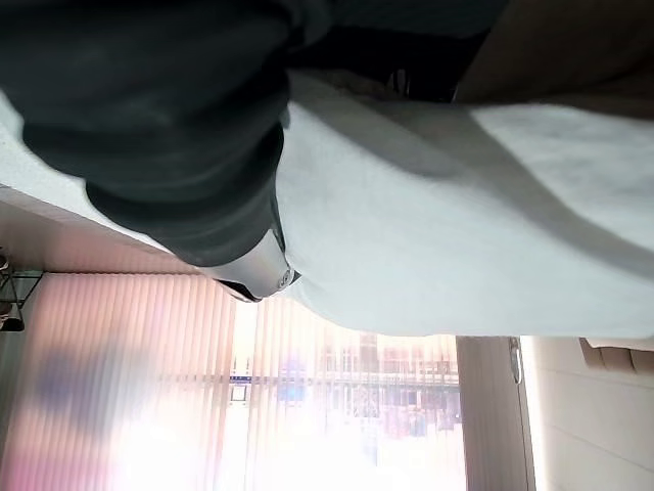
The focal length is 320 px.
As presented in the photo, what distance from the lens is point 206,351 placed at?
6.624 ft

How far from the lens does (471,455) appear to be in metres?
1.705

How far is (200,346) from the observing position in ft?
6.671
